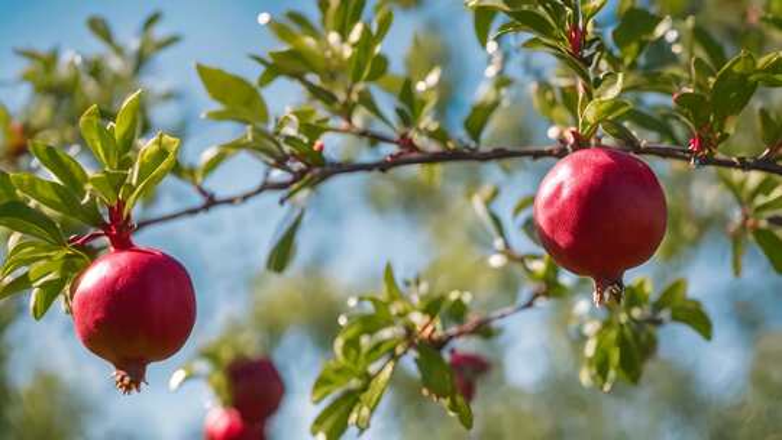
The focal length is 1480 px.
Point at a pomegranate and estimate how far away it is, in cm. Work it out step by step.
Location: (133, 307)
Endpoints: (115, 210), (136, 390)
Size in the image = √((136 − 115)² + (390 − 210)²) = 181 px
Real size ≈ 9.8 cm
Depth = focal length × real size / size in the image = 1480 × 9.8 / 181 = 80.1 cm
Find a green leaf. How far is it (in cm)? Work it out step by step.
Location: (57, 199)
Endpoints: (12, 175), (102, 220)
Size in the image = √((102 − 12)² + (220 − 175)²) = 101 px
Real size ≈ 5.7 cm
Depth = focal length × real size / size in the image = 1480 × 5.7 / 101 = 83.5 cm
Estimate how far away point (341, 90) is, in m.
1.073
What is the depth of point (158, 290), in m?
0.799
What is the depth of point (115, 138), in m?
0.856
